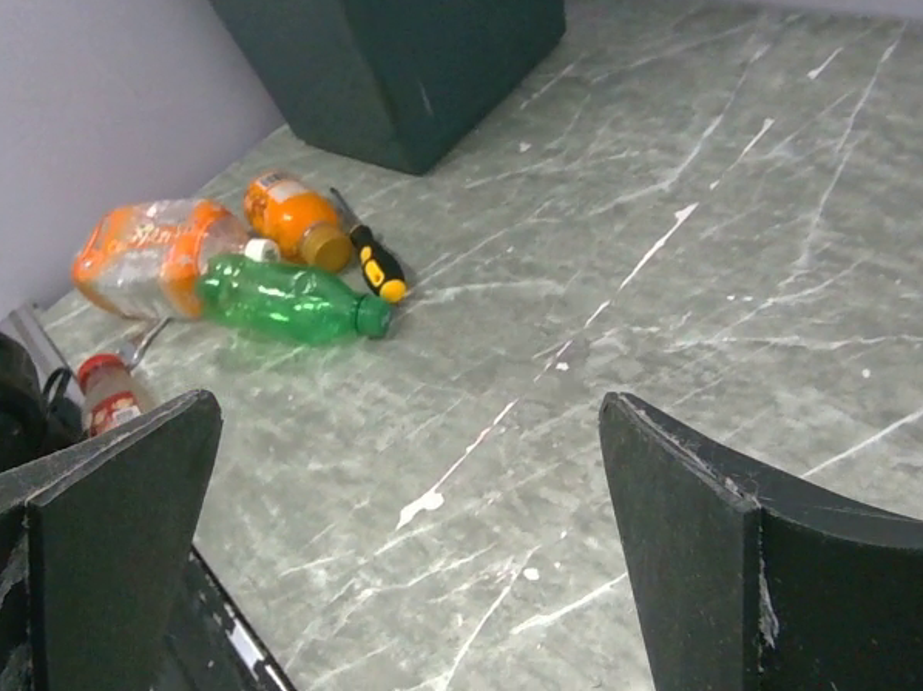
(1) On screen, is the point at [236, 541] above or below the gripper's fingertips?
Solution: The point at [236, 541] appears below the gripper's fingertips in the photo.
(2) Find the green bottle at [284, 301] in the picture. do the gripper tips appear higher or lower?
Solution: In the picture, the gripper tips appear lower than the green bottle at [284, 301].
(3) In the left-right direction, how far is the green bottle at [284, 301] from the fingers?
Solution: Close to 11.4 cm left.
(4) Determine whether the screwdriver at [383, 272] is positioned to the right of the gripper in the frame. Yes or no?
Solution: No.
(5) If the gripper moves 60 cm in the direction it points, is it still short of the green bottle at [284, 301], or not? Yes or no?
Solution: No.
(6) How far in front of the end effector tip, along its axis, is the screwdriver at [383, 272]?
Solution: About 29.2 cm.
